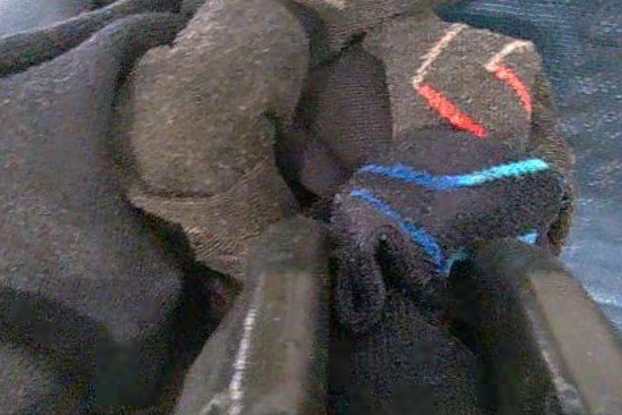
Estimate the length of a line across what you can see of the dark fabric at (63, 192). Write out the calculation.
True span ≈ 7.9 cm
Opposite edges: (63, 23), (63, 397)
Span in the image = 397 − 23 = 374 px
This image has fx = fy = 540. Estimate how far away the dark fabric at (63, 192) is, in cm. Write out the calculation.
Distance = focal length × true span ÷ span in the image = 540 × 7.9 ÷ 374 = 11.4 cm
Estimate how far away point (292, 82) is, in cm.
12.3
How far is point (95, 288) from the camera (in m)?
0.113
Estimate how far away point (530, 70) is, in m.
0.129
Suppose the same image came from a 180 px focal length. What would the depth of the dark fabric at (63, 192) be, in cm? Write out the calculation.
Distance = focal length × true span ÷ span in the image = 180 × 7.9 ÷ 374 = 3.8 cm
